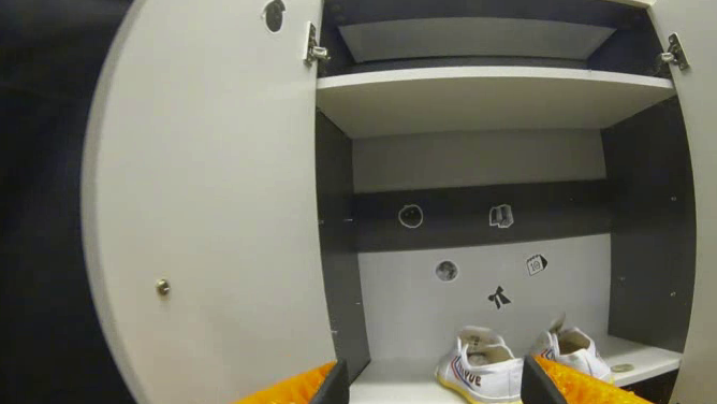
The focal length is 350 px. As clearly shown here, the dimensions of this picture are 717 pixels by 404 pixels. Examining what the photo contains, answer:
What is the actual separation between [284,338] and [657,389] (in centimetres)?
55.9

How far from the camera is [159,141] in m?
0.150

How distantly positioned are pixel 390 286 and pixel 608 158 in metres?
0.494

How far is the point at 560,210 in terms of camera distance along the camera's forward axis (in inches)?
21.56

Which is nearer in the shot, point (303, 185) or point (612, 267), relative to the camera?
point (303, 185)

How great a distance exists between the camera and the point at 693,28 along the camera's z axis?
8.09 inches

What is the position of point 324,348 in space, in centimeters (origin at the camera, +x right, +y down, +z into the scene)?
(-4.3, 17.2, 33.3)

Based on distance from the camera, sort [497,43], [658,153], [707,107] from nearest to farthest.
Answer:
[707,107] < [658,153] < [497,43]

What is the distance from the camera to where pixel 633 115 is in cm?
40.7

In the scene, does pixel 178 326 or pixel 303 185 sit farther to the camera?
pixel 303 185

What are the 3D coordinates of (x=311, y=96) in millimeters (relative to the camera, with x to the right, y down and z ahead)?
(-56, -130, 360)

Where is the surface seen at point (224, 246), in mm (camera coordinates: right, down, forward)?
(-85, 30, 202)

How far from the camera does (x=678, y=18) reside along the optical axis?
0.739 ft

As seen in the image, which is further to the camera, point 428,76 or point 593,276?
point 593,276

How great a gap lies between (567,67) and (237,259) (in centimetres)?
67.4

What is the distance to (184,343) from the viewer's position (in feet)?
0.484

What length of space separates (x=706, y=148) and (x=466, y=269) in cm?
44.9

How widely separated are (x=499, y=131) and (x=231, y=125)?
0.510 meters

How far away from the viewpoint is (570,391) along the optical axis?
9.0cm

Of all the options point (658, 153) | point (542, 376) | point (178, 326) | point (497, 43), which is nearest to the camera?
point (542, 376)

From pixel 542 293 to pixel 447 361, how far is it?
25.3 cm

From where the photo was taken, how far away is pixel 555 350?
0.340 m

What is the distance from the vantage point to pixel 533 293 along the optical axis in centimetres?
54.6
